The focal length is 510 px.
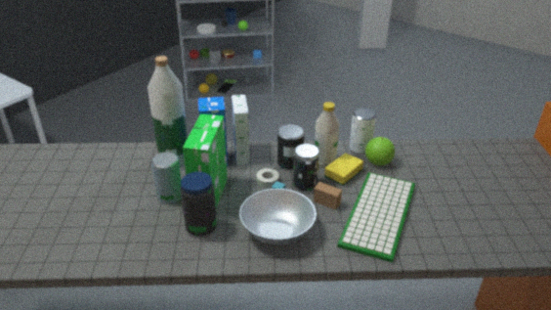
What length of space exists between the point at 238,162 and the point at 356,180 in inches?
13.07

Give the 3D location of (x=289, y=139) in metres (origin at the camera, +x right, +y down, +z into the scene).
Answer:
(0.038, -0.042, 1.361)

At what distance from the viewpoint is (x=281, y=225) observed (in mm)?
1232

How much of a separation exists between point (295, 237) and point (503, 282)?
1049 millimetres

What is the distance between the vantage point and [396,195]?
1.31m

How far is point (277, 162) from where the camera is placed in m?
1.44

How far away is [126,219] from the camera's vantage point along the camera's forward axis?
1.25m

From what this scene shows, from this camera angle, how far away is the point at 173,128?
4.459 feet

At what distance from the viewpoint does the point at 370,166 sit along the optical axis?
1.44 metres

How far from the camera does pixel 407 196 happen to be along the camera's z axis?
1311 millimetres

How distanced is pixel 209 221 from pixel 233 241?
74 millimetres

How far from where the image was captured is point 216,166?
4.093 ft

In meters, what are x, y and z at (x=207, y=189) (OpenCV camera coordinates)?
(-0.152, 0.077, 1.136)

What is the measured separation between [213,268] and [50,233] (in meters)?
0.41

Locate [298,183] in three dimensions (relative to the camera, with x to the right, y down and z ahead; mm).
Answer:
(60, 75, 1333)

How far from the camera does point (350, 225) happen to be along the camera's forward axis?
3.982 feet

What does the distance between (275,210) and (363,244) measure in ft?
0.78
